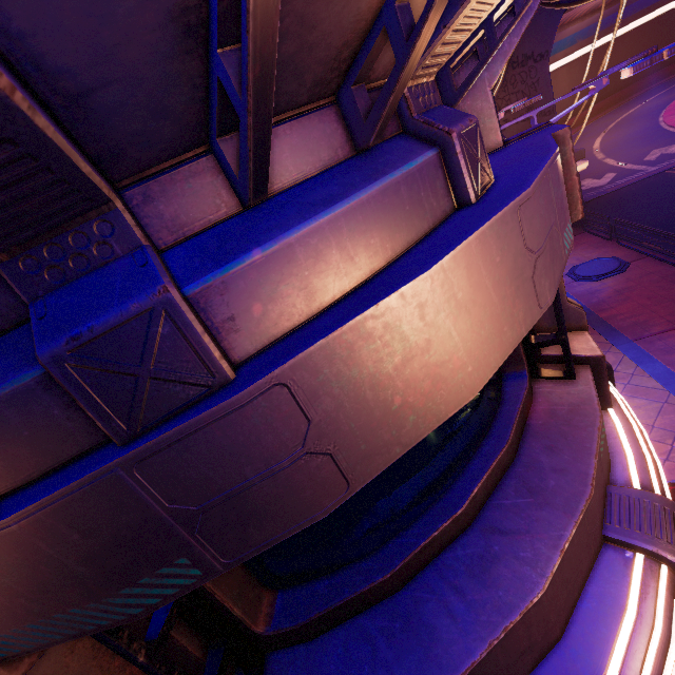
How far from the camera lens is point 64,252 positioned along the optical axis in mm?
1109

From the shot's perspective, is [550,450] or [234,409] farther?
[550,450]

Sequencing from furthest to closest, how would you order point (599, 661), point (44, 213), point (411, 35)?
point (599, 661), point (411, 35), point (44, 213)

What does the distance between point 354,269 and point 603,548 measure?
3.22 m

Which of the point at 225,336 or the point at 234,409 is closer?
the point at 234,409

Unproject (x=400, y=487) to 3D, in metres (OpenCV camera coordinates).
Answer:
(0.46, 1.10, 2.48)

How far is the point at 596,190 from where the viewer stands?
76.5 feet

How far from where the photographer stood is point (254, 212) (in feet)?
4.49

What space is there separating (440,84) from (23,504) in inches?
126

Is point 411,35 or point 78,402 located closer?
point 78,402

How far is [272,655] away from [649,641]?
2604 millimetres

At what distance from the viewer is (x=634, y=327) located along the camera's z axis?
36.2ft

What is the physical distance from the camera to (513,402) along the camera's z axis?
3.17 metres

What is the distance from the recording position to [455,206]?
1.92m

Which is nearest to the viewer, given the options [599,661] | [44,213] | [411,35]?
[44,213]

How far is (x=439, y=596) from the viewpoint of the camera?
92.4 inches

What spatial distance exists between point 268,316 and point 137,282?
0.46 meters

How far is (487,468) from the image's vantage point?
271cm

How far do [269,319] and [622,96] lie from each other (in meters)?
69.6

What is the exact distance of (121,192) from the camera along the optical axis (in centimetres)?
119

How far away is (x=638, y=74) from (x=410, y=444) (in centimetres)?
7224

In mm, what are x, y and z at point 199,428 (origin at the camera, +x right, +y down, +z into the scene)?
(-454, 301, 1112)

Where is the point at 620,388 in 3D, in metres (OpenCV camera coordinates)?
(7.87, 1.42, 9.38)
